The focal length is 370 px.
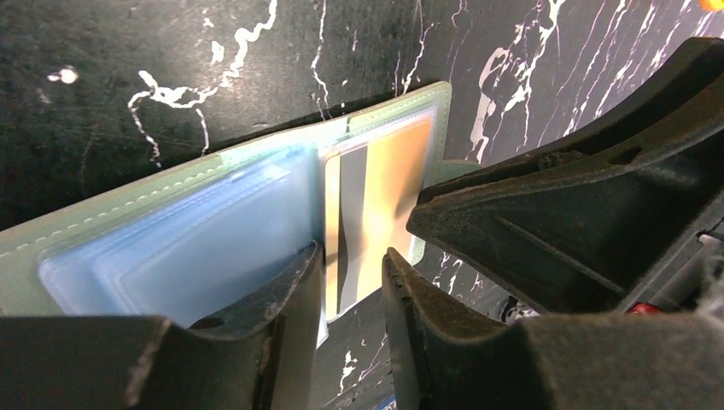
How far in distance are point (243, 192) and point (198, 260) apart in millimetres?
24

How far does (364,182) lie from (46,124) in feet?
0.31

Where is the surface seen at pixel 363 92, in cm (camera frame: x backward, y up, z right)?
(-12.8, 4.0, 0.3)

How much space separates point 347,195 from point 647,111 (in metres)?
0.11

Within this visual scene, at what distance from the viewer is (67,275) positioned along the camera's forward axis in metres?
0.09

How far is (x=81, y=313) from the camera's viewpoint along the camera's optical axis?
0.09 metres

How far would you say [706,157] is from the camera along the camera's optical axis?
0.334 feet

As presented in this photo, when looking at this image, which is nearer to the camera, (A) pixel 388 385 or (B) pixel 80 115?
(B) pixel 80 115

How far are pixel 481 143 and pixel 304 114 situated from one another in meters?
0.12

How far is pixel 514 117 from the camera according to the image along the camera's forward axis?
21.0 cm

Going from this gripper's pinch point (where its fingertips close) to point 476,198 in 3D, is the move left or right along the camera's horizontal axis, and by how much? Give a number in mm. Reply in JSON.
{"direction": "right", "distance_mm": 48}

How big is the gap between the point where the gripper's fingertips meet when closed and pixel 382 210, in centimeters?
2.3

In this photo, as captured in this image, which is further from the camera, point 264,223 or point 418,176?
point 418,176

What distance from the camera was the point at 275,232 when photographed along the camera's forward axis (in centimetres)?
12.4

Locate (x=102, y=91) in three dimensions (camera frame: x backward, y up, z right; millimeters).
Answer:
(-80, 26, -55)

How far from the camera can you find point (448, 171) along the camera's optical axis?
0.18m

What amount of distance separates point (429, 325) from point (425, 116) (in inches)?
3.93

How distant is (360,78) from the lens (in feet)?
0.41

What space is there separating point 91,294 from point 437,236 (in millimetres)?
118

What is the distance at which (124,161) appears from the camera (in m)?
0.09

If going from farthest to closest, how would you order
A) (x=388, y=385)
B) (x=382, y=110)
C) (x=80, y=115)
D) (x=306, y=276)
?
(x=388, y=385) → (x=382, y=110) → (x=306, y=276) → (x=80, y=115)

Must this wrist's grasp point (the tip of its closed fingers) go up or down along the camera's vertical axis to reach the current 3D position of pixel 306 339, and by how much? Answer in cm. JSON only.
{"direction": "down", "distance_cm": 1.9}

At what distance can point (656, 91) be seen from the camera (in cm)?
12.9

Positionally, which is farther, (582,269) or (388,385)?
(388,385)

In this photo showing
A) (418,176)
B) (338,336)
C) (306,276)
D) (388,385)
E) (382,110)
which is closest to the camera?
(306,276)

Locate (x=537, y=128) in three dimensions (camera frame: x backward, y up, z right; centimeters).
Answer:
(-23.9, 5.2, 11.9)

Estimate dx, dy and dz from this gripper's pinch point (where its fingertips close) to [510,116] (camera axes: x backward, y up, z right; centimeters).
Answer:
(-5.7, 6.9, 8.9)
